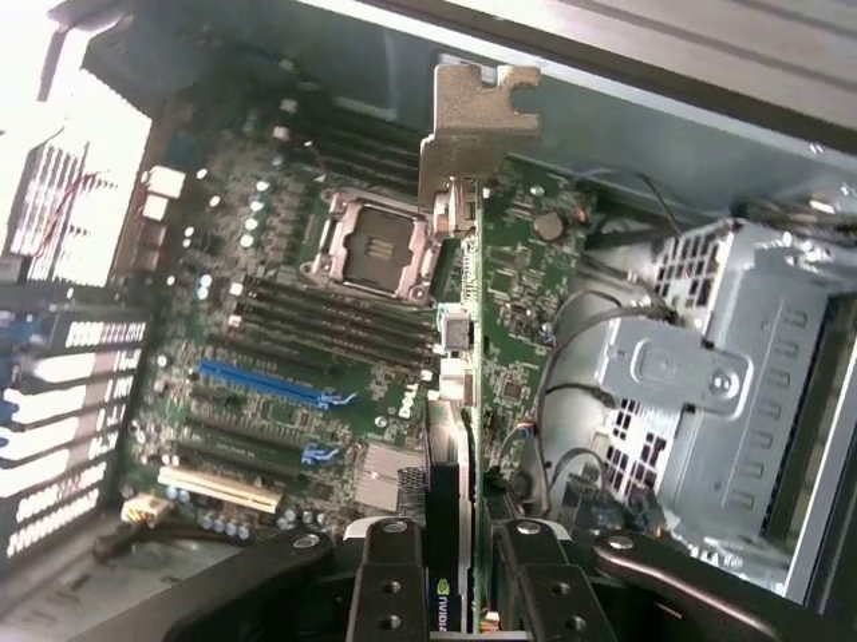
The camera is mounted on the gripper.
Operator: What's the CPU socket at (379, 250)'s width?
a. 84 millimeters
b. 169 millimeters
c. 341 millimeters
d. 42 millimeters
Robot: a.
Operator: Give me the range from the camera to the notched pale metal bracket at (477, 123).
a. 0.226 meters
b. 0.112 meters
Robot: b.
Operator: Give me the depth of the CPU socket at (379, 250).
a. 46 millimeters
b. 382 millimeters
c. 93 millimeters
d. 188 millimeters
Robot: b.
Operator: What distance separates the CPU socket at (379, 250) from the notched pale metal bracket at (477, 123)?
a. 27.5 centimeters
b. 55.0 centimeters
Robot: a.
